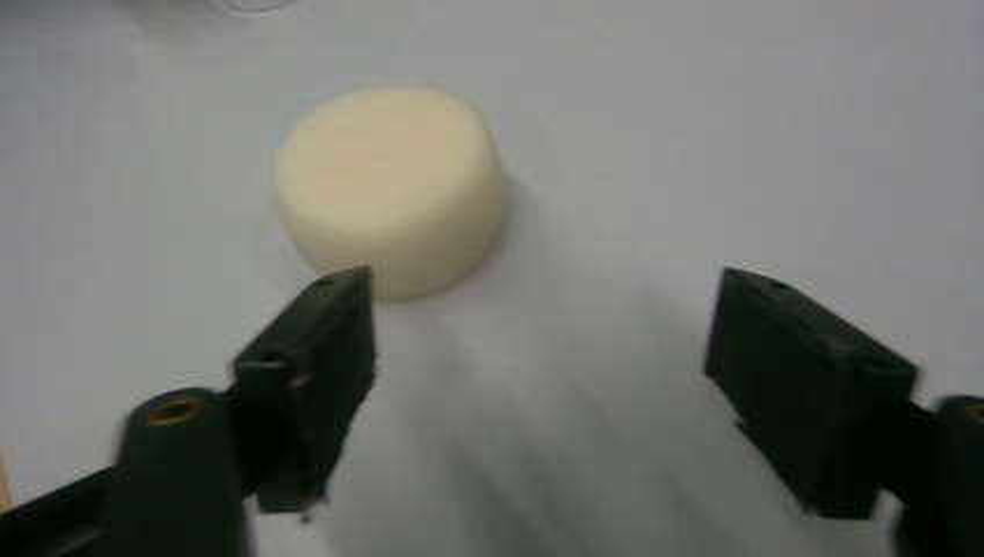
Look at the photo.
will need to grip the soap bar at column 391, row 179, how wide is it 6.4 centimetres
